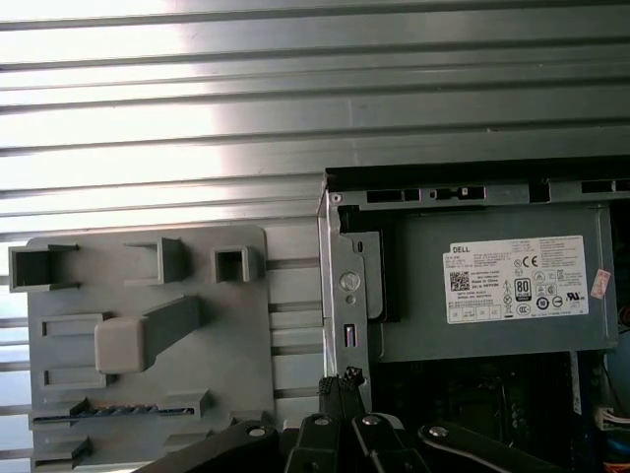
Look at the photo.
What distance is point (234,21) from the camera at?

36.9 cm

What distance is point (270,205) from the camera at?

36.5 cm

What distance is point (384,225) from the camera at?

19.7 cm

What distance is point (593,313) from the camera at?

20.7 cm

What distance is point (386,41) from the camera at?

37.0 cm

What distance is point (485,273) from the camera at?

20.7 cm

